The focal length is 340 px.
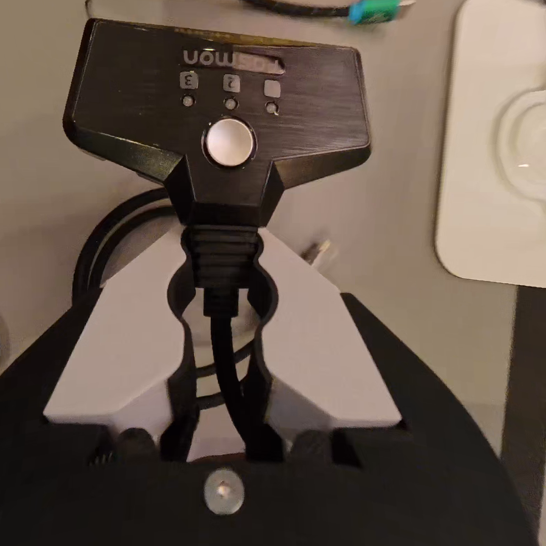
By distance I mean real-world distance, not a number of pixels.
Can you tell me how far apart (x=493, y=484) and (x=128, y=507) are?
0.187 ft

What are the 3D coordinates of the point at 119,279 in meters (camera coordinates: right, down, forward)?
(-0.044, 0.002, 0.092)

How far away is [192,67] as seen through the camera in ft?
0.33

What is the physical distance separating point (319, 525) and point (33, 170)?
234mm

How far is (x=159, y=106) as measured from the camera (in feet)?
0.32

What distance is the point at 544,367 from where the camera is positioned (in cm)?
33.0

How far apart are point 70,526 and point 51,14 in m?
0.27

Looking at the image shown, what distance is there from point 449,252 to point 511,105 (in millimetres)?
127

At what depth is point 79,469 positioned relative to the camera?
0.173ft

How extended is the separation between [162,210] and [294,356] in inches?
6.65

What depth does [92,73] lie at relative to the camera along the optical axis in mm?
93

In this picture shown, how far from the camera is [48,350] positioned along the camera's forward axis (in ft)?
0.23

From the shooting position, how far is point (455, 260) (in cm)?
29.1

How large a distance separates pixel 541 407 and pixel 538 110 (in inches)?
9.58

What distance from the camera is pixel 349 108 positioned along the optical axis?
114 millimetres

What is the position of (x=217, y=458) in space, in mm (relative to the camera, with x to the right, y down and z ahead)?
(-41, 129, 242)

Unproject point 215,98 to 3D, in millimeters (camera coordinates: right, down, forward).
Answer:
(-18, -54, 101)

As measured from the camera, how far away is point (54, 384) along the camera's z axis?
6.4 centimetres
